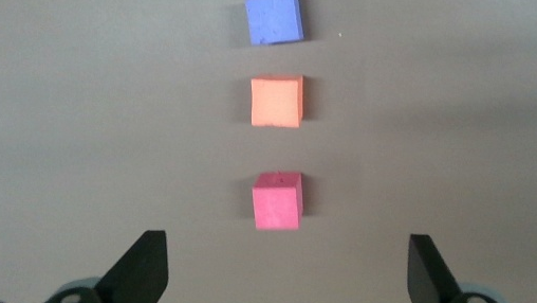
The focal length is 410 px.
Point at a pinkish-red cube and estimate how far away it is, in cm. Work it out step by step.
Pixel: (277, 201)
Edge pixels: (277, 172), (277, 230)
Apparent size = 230 − 172 = 58 px
Actual size ≈ 8.1 cm
Depth = focal length × actual size ÷ apparent size = 410 × 8.1 ÷ 58 = 57.3 cm
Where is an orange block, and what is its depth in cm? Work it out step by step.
Pixel: (277, 103)
Edge pixels: (277, 76), (277, 126)
Apparent size = 126 − 76 = 50 px
Actual size ≈ 6.4 cm
Depth = focal length × actual size ÷ apparent size = 410 × 6.4 ÷ 50 = 52.5 cm
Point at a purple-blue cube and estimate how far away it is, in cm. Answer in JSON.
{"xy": [274, 18], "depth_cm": 50.4}
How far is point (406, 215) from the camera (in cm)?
60.1
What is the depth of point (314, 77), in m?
0.574
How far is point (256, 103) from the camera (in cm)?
53.0
